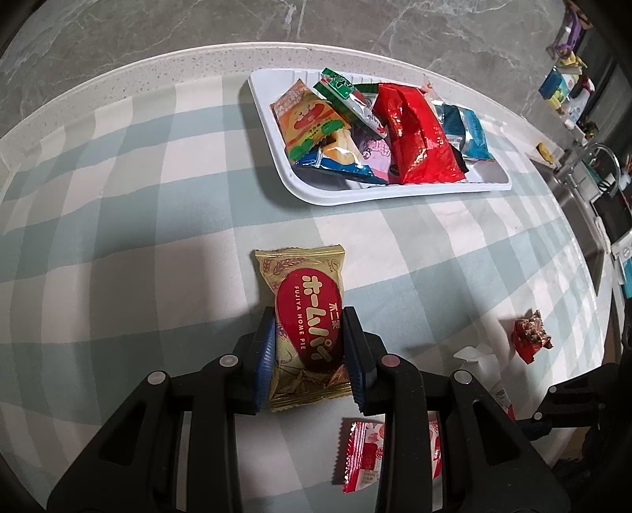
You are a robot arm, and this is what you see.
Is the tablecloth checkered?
Yes, it is.
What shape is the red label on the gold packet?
Oval
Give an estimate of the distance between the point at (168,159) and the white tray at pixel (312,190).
12.8 cm.
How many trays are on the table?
One
